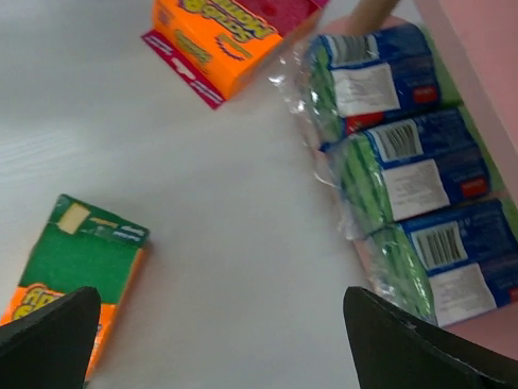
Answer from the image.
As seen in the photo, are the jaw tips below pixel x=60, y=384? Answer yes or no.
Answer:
no
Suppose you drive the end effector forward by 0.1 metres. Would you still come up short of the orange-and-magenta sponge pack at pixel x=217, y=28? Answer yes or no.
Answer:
yes
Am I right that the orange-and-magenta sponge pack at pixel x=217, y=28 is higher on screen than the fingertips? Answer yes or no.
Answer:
yes
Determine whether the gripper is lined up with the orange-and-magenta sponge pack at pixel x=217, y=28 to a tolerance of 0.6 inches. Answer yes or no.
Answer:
no
